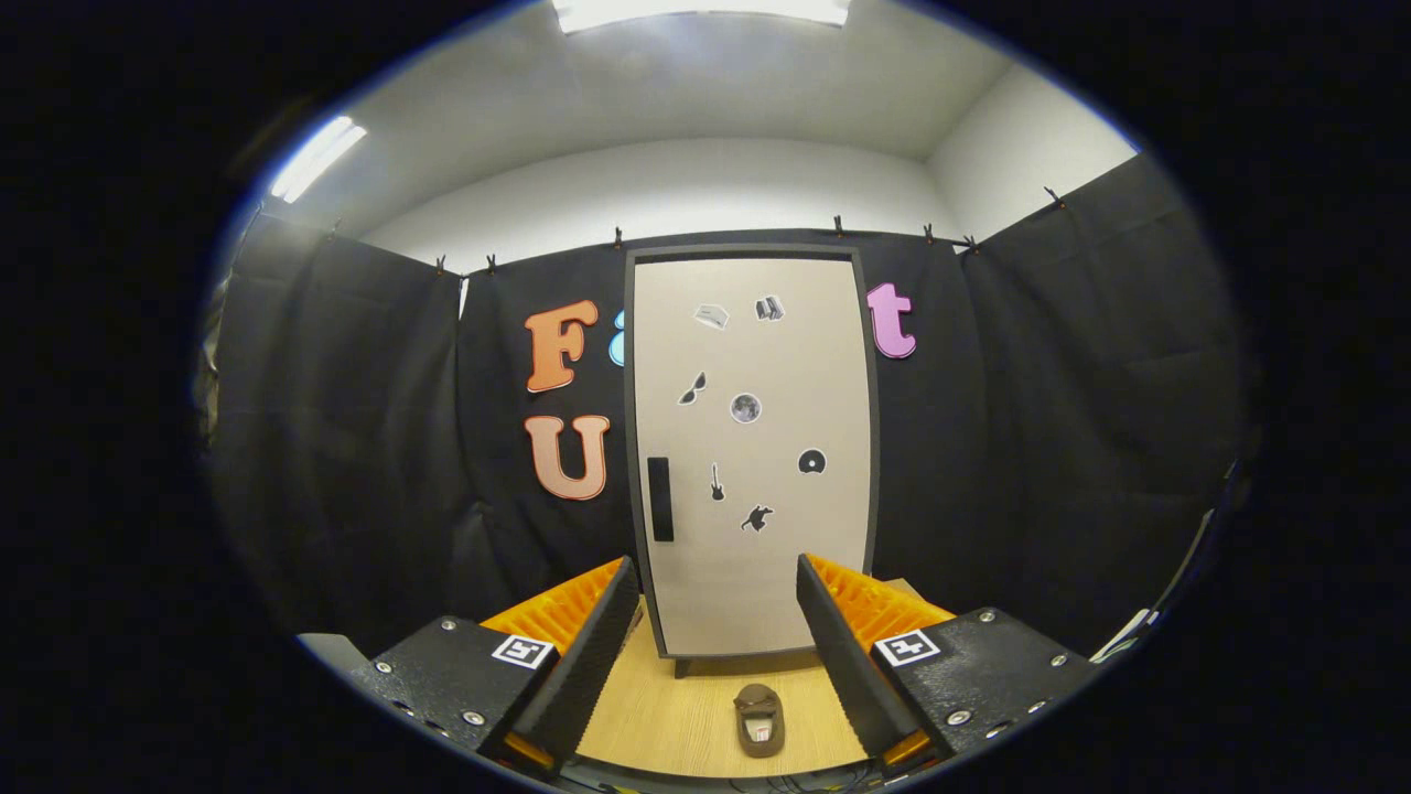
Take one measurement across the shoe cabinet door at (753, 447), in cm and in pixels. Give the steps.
Actual span ≈ 36.9 cm
Edges: (627, 453), (879, 442)
Apparent span = √((879 − 627)² + (453 − 442)²) = 252 px
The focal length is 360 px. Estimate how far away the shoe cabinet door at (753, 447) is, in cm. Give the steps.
Depth = focal length × actual span ÷ apparent span = 360 × 36.9 ÷ 252 = 52.7 cm
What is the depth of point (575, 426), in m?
1.036
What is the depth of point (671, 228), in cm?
115.0
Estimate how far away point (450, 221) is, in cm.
121.0
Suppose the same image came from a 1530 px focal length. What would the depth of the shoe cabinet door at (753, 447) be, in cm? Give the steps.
Depth = focal length × actual span ÷ apparent span = 1530 × 36.9 ÷ 252 = 224.0 cm
